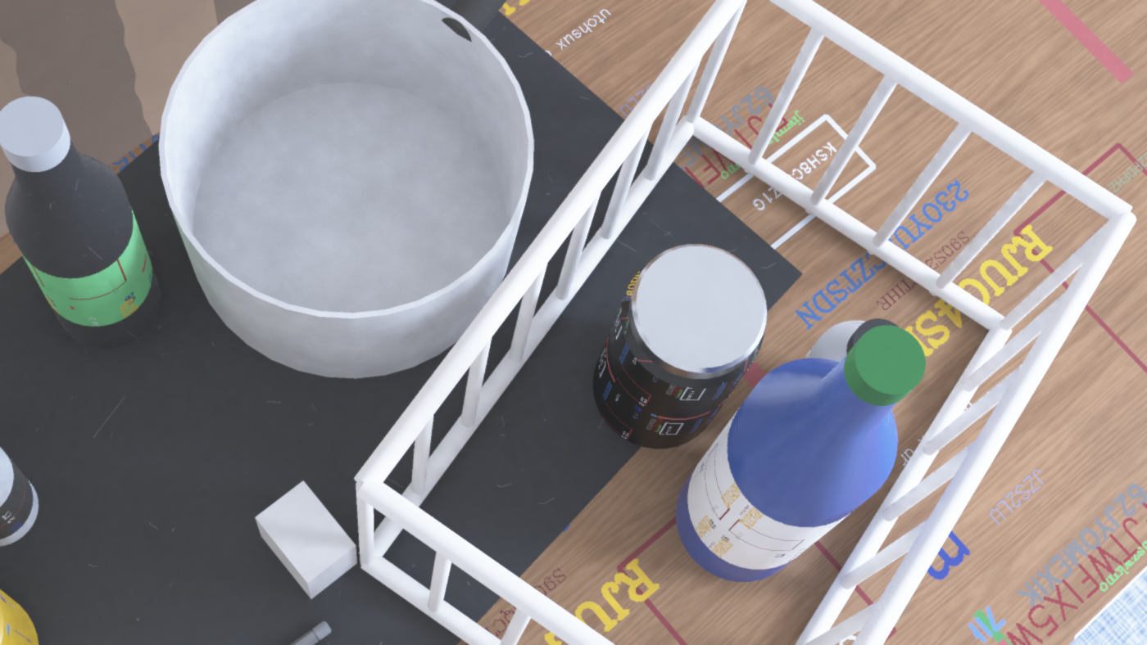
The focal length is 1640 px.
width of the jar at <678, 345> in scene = 2.8 inches.
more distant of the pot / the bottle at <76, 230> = The pot.
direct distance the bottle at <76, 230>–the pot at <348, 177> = 8.8 inches.
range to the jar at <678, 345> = 32.8 inches.
